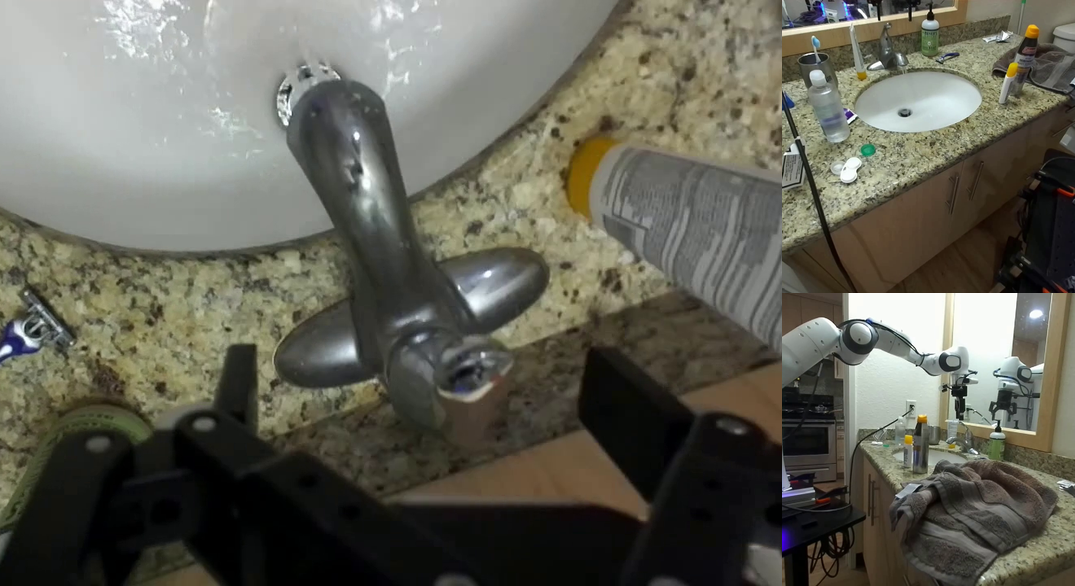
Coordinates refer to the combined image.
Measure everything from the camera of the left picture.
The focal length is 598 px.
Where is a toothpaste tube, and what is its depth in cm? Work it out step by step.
Pixel: (710, 235)
Edge pixels: (690, 291), (771, 173)
Apparent size = sqrt((771 - 690)^2 + (291 - 173)^2) = 143 px
Real size ≈ 4.8 cm
Distance from the camera = focal length * real size / apparent size = 598 * 4.8 / 143 = 20.1 cm
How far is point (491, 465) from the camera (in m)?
0.288
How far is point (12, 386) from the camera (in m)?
0.339
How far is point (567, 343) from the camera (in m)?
0.327
